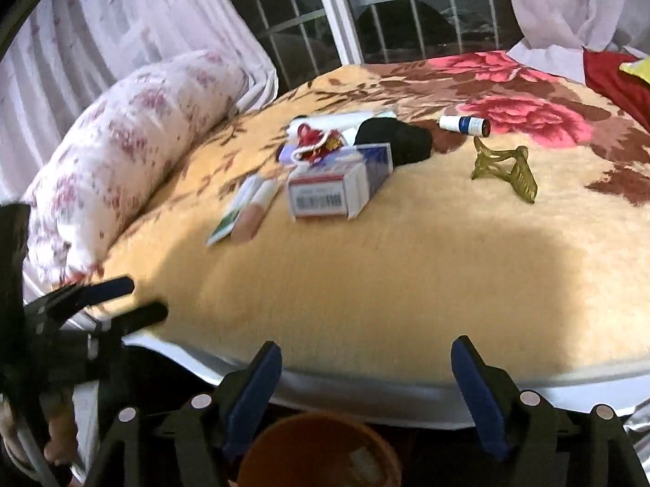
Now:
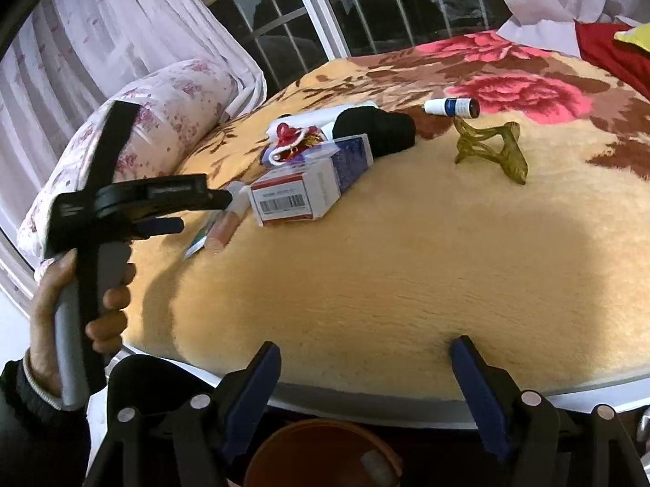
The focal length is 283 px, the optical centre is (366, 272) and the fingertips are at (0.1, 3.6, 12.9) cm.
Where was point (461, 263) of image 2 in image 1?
[478, 267]
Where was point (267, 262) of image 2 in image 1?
[298, 255]
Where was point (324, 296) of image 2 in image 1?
[350, 291]
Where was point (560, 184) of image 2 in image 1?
[562, 204]
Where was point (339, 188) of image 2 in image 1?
[369, 191]
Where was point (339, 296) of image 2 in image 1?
[364, 291]
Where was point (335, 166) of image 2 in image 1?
[367, 171]
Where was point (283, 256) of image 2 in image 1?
[315, 251]
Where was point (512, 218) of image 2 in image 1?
[521, 230]
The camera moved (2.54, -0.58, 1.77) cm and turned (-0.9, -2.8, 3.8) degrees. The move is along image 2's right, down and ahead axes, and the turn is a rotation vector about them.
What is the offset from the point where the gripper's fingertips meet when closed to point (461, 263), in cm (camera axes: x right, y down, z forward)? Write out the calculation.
Same point in image 1: (478, 267)
Lens distortion: too large to triangulate
Estimated depth ≈ 12.6 cm
Right of the camera ≈ 4.4 cm
Down from the camera ≈ -0.4 cm
From the fingertips = (right, down, depth) - fingertips = (4.4, -0.4, 12.6) - (0.1, 3.6, 12.9) = (4.3, -4.0, -0.3) cm
Would closing now pinch that exact spot? no
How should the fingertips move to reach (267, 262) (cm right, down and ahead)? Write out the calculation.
Same point in image 1: (298, 255)
Lens distortion: too large to triangulate
Estimated depth ≈ 16.6 cm
Right of the camera ≈ -6.1 cm
Down from the camera ≈ -0.6 cm
From the fingertips = (right, down, depth) - fingertips = (-6.1, -0.6, 16.6) - (0.1, 3.6, 12.9) = (-6.2, -4.2, 3.7) cm
Would closing now pinch that exact spot? no
